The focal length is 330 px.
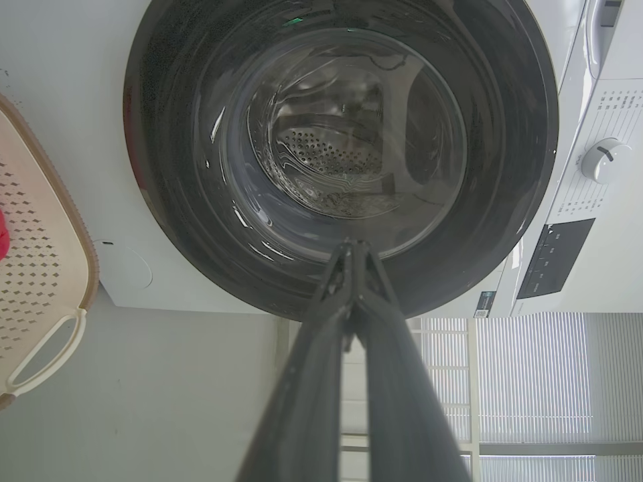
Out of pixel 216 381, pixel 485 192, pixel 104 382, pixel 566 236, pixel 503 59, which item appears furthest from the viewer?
pixel 216 381

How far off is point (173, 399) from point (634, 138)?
3.708 feet

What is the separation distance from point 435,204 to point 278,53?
273mm

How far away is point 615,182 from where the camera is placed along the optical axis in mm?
413

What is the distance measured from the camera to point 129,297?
0.670m

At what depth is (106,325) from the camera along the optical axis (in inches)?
28.09

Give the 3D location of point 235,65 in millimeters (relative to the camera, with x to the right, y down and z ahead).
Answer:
(-98, -200, 379)

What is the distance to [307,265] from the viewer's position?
0.504 metres

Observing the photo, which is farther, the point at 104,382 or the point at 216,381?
the point at 216,381

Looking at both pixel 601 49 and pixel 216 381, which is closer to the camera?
pixel 601 49

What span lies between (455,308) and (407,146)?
304 mm

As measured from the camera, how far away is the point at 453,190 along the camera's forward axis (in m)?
0.415

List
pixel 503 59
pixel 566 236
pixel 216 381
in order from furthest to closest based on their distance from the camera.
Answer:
pixel 216 381 → pixel 566 236 → pixel 503 59

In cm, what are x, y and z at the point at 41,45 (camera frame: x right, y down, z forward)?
(-33.6, -23.5, 40.7)

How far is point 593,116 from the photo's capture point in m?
0.356

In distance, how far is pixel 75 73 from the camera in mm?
420

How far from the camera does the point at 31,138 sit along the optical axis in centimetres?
39.1

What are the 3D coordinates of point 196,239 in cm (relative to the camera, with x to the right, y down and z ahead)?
(-17.0, -0.1, 47.3)

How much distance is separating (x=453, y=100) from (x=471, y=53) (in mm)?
56

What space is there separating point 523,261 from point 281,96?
0.439 m

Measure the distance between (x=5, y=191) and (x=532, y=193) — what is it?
2.108ft

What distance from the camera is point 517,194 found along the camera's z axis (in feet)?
1.224

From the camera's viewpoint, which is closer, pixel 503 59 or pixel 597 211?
pixel 503 59
